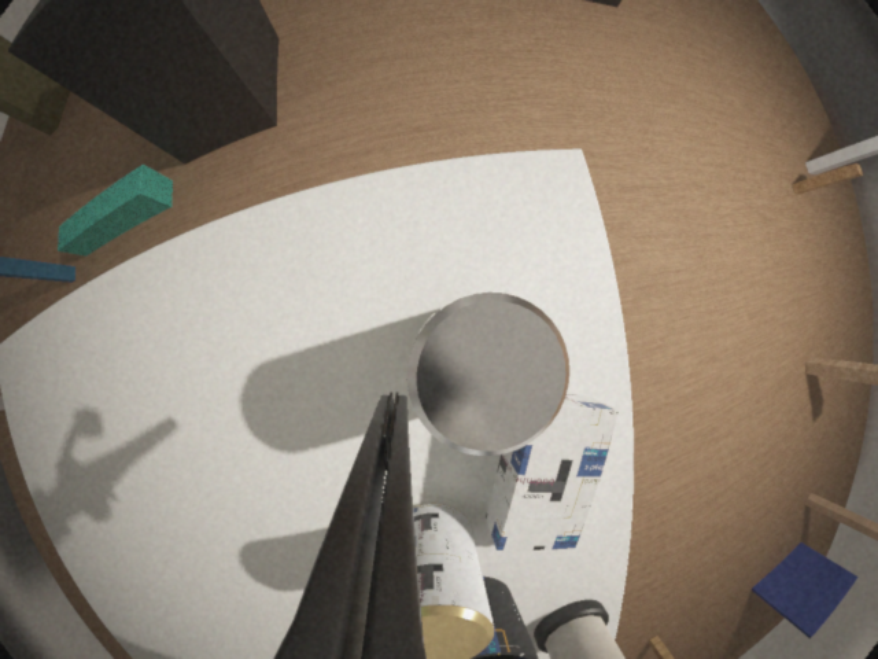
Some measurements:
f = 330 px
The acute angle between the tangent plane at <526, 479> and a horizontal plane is 1 degree.
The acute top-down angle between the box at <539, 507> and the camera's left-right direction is 81 degrees.
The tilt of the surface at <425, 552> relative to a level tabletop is 90 degrees.
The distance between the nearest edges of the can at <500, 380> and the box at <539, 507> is 1cm.
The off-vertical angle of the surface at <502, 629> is 3 degrees.
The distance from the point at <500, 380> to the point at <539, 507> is 13cm.
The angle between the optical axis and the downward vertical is 3 degrees.
